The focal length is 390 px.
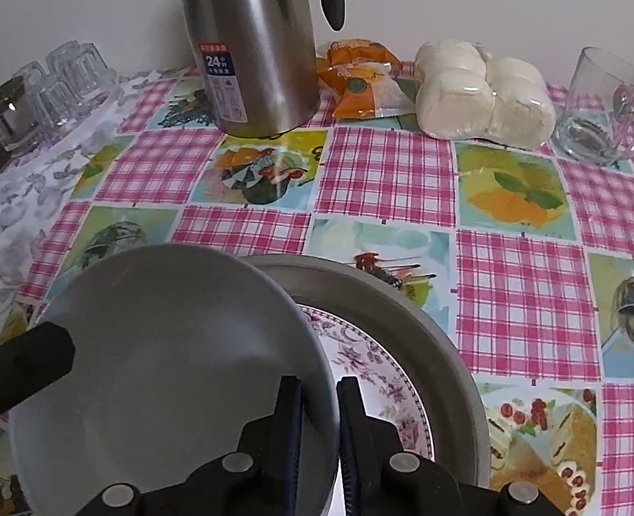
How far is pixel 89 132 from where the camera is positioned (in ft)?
1.541

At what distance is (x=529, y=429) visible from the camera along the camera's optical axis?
21.4 centimetres

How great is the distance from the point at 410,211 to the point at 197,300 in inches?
9.20

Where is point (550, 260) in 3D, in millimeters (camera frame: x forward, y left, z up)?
(285, -197, 1)

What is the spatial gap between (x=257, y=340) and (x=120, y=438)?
0.070 meters

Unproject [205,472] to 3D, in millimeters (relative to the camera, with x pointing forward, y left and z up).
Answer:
(69, 23, -44)

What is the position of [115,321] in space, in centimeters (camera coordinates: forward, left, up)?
(13.1, 7.6, -2.3)

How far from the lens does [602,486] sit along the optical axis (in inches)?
7.05

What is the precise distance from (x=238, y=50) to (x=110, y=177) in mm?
203

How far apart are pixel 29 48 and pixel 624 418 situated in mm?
1002

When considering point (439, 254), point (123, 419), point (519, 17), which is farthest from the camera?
point (519, 17)

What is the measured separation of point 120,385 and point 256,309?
0.218 ft

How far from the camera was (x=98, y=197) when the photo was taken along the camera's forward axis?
37.6 centimetres

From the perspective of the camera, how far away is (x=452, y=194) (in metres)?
0.330

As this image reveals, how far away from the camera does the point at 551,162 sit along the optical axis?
0.351 meters

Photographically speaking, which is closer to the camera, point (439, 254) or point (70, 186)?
point (439, 254)

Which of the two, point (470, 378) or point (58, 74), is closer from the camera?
point (470, 378)

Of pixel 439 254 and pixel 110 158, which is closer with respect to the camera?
pixel 439 254

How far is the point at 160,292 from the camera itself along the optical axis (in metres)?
0.132

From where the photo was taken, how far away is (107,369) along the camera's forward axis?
131 millimetres

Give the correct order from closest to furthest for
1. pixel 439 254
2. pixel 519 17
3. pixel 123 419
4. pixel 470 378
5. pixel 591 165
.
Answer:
pixel 123 419, pixel 470 378, pixel 439 254, pixel 591 165, pixel 519 17

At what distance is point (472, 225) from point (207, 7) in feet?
1.010

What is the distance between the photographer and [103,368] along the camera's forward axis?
13.1 centimetres
